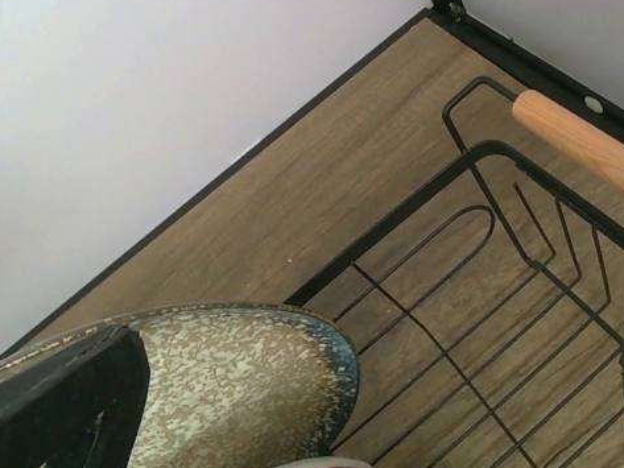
need to line the fingers up with the speckled plate seen at [206, 382], which way, left or right? Use a full sentence.
=> Relative to my fingers, the speckled plate seen at [206, 382] is on my left.
how far do the fingers have to go forward to get to the speckled plate seen at [206, 382]
Use a full sentence.
=> Moving straight along its axis, the tool tip reaches the level of the speckled plate seen at [206, 382] after 13.8 centimetres.
